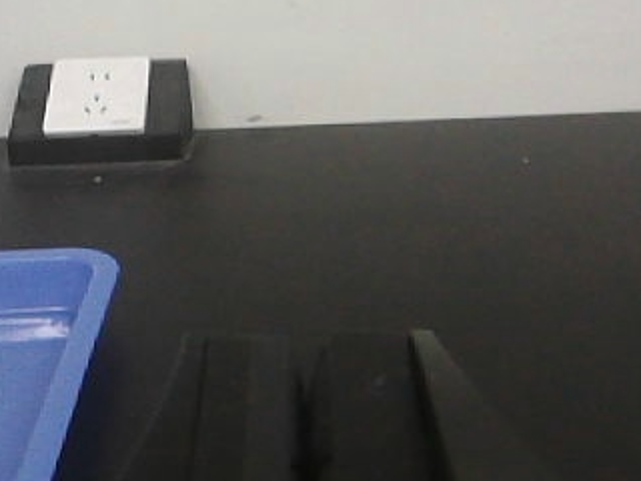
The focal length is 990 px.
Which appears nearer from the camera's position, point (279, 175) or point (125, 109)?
point (279, 175)

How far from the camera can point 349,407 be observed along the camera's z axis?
0.10 meters

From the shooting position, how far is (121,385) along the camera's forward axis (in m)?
0.50

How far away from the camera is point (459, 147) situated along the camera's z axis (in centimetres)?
81.6

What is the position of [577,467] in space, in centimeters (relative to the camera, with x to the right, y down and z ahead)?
(10.7, 9.4, 42.9)

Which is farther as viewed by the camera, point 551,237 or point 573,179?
point 573,179

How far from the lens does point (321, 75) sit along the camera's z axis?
894 mm

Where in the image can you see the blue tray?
[49, 377]

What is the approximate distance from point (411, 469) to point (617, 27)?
0.85 metres

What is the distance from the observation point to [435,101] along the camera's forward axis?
90.4 cm

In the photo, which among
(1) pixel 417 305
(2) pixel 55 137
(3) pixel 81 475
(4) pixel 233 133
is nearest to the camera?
(3) pixel 81 475

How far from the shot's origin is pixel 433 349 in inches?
4.49

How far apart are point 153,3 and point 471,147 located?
310mm

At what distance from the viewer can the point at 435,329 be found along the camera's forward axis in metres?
0.54

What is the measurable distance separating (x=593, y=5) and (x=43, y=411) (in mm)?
639

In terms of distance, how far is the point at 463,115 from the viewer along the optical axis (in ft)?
2.98

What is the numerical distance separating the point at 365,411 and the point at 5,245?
1.997ft

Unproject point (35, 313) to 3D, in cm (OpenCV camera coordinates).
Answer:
(-16.3, 4.1, 57.1)
